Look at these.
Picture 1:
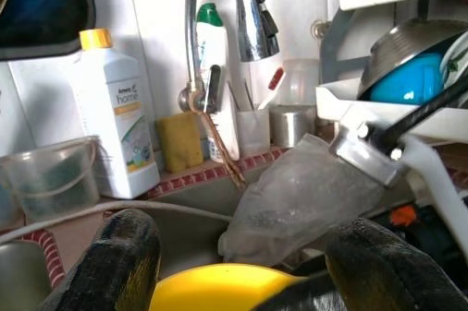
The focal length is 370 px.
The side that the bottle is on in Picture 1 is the left.
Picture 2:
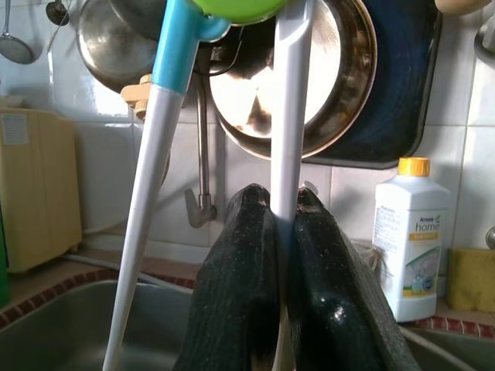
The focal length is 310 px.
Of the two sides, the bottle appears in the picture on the right.
